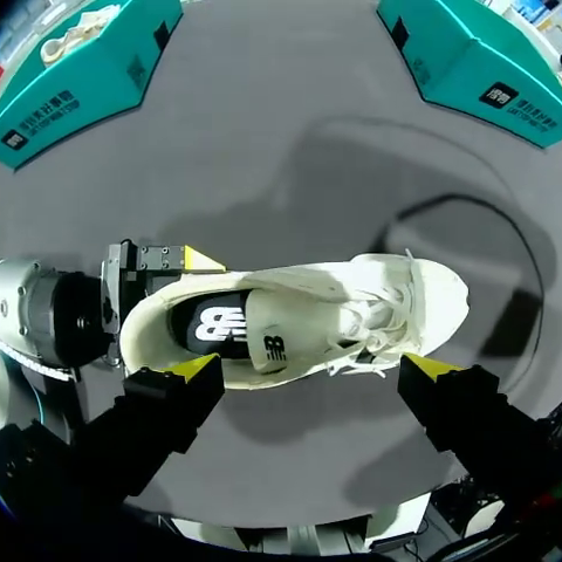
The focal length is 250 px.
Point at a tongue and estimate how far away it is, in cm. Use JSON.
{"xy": [290, 327], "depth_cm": 15.4}
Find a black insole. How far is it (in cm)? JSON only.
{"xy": [207, 322], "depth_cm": 18.4}
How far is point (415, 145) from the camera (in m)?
0.264
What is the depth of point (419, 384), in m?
0.092
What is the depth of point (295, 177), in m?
0.243
